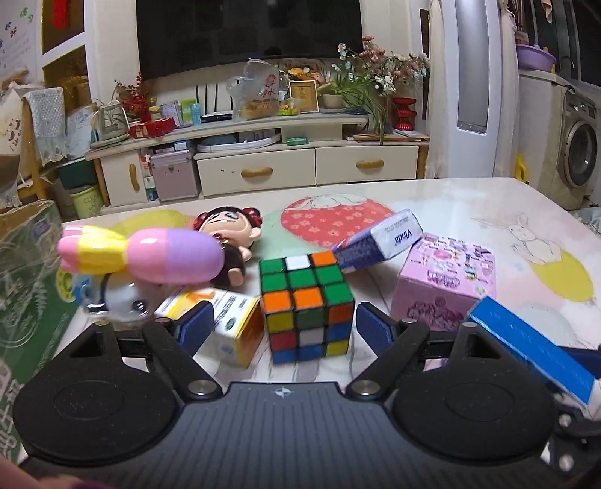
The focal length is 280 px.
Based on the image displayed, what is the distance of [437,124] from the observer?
108.2 cm

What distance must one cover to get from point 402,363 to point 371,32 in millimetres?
1567

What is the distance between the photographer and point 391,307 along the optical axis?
0.208m

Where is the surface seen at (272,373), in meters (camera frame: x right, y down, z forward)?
(-0.010, 0.083, 0.171)

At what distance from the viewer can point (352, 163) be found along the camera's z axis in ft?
3.886

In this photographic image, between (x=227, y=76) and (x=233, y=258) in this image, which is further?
(x=227, y=76)

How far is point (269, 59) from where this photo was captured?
1.194 meters

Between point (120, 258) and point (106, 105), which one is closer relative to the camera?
point (120, 258)

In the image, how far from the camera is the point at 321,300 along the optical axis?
163 millimetres

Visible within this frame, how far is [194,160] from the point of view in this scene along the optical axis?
1186 millimetres

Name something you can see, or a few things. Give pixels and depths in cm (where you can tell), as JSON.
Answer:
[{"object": "doll", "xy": [229, 230], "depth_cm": 26.3}, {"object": "Vinda tissue pack", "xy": [379, 241]}, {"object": "pink box", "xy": [447, 282]}, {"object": "pink-and-purple toy", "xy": [147, 256], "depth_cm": 17.7}, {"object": "TV cabinet", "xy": [263, 158], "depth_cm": 118.1}, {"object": "yellow-white small box", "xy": [225, 320], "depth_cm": 17.4}]

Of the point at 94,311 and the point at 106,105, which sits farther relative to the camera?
the point at 106,105

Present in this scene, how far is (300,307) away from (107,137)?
1.423m

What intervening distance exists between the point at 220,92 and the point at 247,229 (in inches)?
52.10

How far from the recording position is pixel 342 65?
1.206 meters

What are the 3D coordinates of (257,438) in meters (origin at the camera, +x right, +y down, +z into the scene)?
(-0.006, 0.038, 0.046)

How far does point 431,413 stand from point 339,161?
1.217 meters

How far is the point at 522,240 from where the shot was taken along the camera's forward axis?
276 mm
